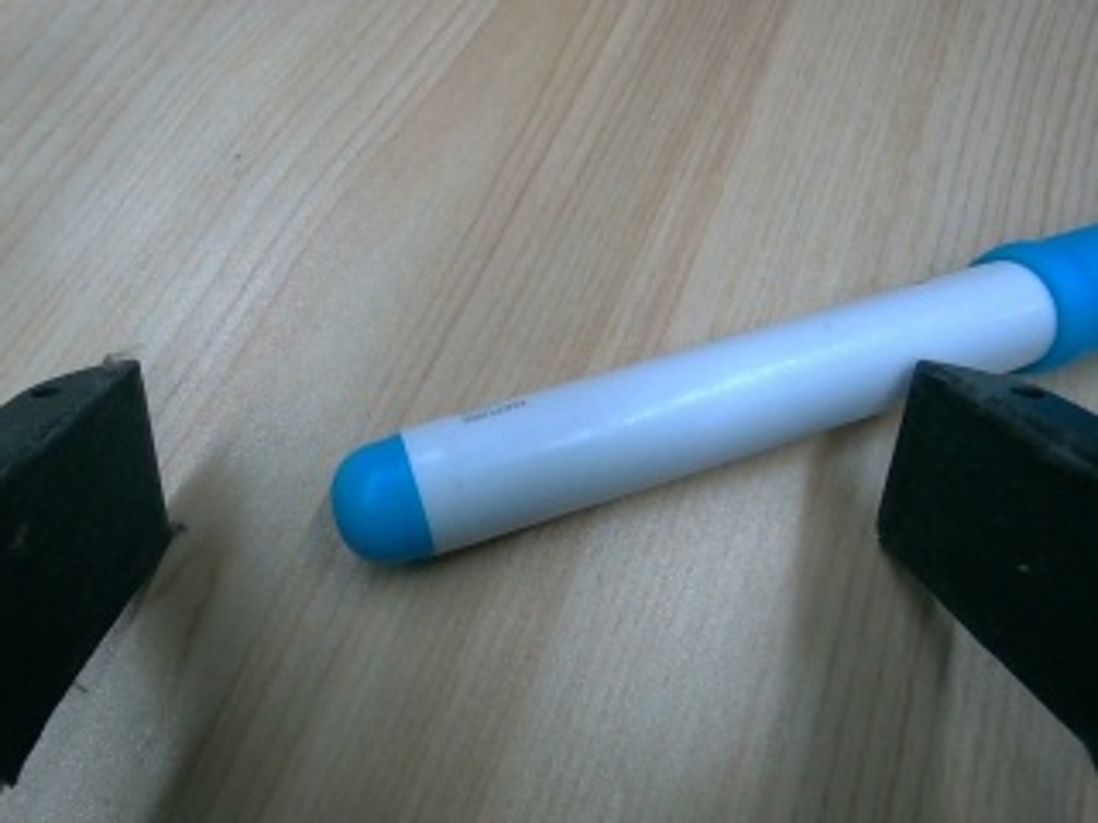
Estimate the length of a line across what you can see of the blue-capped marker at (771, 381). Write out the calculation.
Physical size ≈ 1.3 cm
Opposite edges: (756, 332), (788, 437)
Apparent size = sqrt((788 - 756)^2 + (437 - 332)^2) = 110 px
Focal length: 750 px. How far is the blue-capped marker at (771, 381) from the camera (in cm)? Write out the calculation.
Distance = focal length * physical size / apparent size = 750 * 1.3 / 110 = 8.9 cm
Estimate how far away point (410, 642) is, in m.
0.090
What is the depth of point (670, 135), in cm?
12.0
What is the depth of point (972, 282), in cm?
9.3
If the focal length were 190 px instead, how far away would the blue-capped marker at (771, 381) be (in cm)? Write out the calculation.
Distance = focal length * physical size / apparent size = 190 * 1.3 / 110 = 2.2 cm
